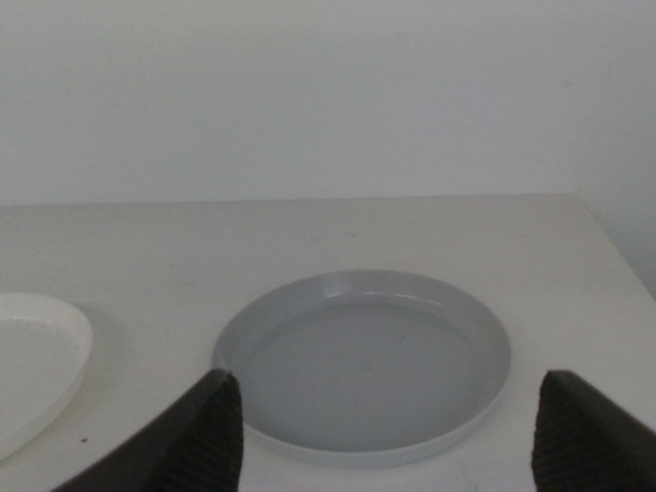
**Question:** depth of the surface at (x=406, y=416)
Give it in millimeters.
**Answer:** 351 millimeters.

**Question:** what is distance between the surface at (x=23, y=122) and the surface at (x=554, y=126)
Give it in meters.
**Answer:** 0.539 meters.

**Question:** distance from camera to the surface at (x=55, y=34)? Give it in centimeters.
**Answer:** 60.6 centimeters.

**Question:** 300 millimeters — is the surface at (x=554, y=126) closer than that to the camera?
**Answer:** No.

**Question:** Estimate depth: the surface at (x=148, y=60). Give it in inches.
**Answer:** 24.0 inches.

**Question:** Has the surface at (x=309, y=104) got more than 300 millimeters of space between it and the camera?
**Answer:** Yes.

